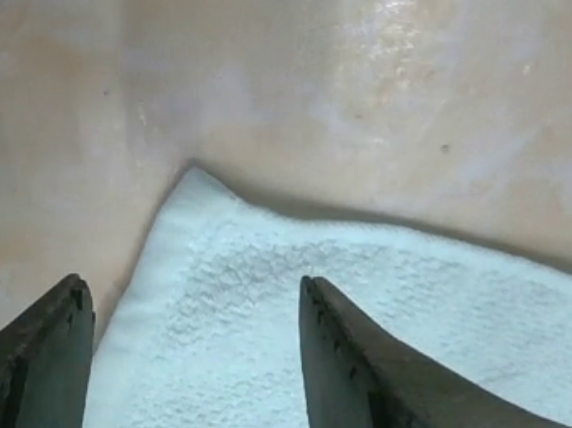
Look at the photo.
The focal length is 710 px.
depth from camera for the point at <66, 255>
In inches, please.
7 in.
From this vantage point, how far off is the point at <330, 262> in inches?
That's 8 in.
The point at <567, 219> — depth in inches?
8 in from the camera.
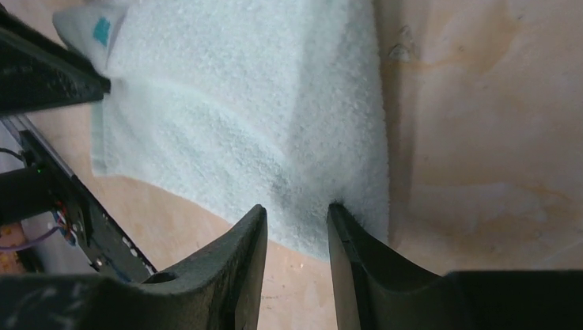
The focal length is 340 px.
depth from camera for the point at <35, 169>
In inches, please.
18 in.
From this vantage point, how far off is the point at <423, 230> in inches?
That's 5 in.
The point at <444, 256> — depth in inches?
5 in from the camera.
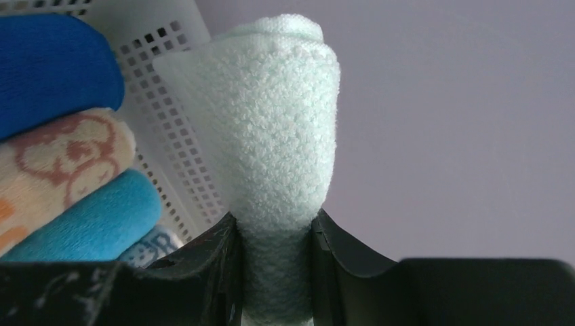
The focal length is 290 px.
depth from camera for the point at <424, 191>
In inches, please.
11 in.
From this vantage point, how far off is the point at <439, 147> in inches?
That's 10 in.
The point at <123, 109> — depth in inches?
11 in from the camera.
